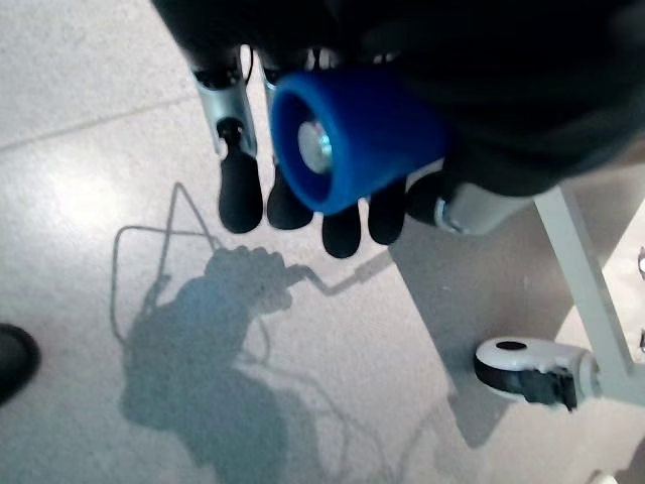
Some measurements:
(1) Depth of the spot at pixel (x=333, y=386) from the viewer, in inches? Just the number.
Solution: 16.7
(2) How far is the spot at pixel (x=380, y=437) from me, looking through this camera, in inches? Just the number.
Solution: 17.6
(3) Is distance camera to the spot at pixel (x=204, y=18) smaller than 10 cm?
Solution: yep
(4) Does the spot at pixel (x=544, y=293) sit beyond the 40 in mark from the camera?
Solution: nope
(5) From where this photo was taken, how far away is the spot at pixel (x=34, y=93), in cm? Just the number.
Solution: 31.1
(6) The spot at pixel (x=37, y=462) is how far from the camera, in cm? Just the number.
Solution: 28.0
